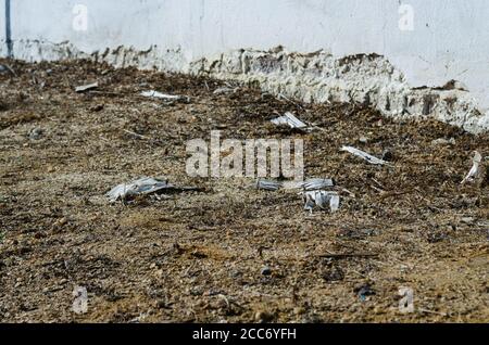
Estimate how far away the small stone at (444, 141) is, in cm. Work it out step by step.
Edges: (431, 141), (455, 141)
Physical size: about 14.6 cm
Apparent size = 455 - 431 = 24 px
Focal length: about 790 px
Depth = focal length * physical size / apparent size = 790 * 14.6 / 24 = 480.6 cm
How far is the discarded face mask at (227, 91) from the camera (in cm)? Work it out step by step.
Edges: (213, 92), (239, 88)
Physical size: about 20.8 cm
Apparent size = sqrt((239 - 213)^2 + (92 - 88)^2) = 26 px
Depth = focal length * physical size / apparent size = 790 * 20.8 / 26 = 632.0 cm
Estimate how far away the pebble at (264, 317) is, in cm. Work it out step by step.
Edges: (254, 317), (274, 316)
Physical size: about 6.6 cm
Apparent size = sqrt((274 - 254)^2 + (317 - 316)^2) = 20 px
Depth = focal length * physical size / apparent size = 790 * 6.6 / 20 = 260.7 cm
